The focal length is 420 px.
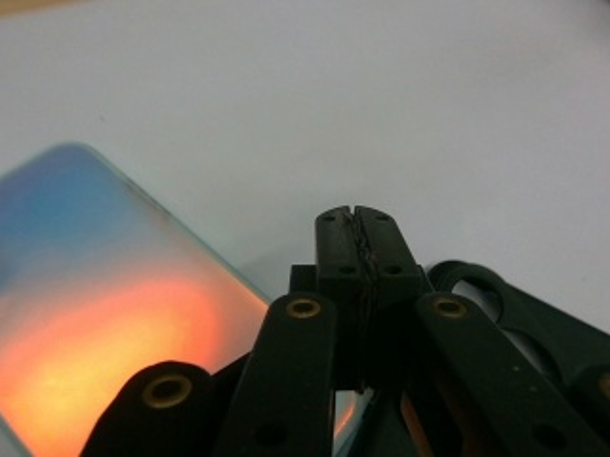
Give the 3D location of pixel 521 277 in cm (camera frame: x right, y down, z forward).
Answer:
(8.5, 1.9, 15.9)

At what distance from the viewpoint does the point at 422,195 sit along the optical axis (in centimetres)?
17.6

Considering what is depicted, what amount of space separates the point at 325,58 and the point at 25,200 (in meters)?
0.15

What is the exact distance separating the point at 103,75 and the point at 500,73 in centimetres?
20.6

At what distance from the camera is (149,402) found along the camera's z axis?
54mm

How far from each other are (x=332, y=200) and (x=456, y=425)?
11.9cm

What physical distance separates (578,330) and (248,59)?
0.19 m

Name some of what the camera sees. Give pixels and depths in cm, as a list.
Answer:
- iridescent case (71,313): 13.5 cm

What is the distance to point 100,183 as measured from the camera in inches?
6.38

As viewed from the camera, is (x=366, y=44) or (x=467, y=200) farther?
(x=366, y=44)

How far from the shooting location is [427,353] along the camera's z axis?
65mm

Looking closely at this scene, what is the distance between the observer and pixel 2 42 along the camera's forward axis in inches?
7.79

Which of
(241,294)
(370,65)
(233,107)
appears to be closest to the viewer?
(241,294)

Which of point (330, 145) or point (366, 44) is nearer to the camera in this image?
point (330, 145)

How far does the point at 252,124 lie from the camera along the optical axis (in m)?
0.19

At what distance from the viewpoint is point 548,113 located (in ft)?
0.70

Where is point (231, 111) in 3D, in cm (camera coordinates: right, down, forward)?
(-3.3, -5.4, 19.0)

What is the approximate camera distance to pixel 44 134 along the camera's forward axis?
17.2 centimetres
